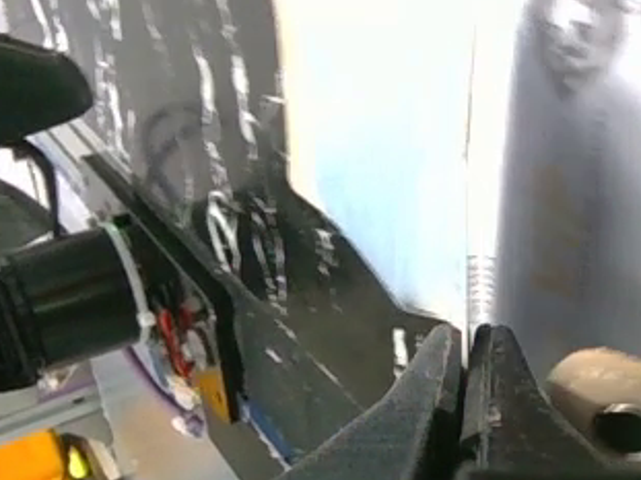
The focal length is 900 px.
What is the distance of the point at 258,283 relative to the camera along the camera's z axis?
34.8 cm

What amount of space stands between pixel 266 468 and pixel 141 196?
0.15 meters

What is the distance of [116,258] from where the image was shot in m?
0.46

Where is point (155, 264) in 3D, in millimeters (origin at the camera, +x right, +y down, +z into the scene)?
(-76, 12, 455)

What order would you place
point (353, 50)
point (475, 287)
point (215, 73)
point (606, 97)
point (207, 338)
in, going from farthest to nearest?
point (207, 338) → point (215, 73) → point (353, 50) → point (475, 287) → point (606, 97)

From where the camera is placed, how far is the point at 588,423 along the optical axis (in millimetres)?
120

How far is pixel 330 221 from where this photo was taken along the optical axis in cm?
27.0

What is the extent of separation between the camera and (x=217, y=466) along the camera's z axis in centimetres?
50.2

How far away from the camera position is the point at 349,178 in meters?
0.24

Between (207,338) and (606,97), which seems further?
(207,338)

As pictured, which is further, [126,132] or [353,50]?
[126,132]

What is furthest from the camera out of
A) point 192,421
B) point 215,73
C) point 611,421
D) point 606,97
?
point 192,421

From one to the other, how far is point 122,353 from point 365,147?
0.44 meters

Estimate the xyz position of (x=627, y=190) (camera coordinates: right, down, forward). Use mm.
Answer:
(50, -8, 141)

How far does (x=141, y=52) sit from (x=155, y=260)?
106 mm

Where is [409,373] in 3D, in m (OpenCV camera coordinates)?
(0.011, 0.017, 0.113)

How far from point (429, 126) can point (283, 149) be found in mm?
99

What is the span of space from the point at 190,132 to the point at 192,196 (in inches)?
1.43

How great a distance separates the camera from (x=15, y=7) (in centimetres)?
62.3

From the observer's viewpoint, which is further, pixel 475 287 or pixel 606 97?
pixel 475 287

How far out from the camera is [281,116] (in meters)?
0.28

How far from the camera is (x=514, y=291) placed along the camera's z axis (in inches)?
7.20

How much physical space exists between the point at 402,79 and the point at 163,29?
18.2 centimetres
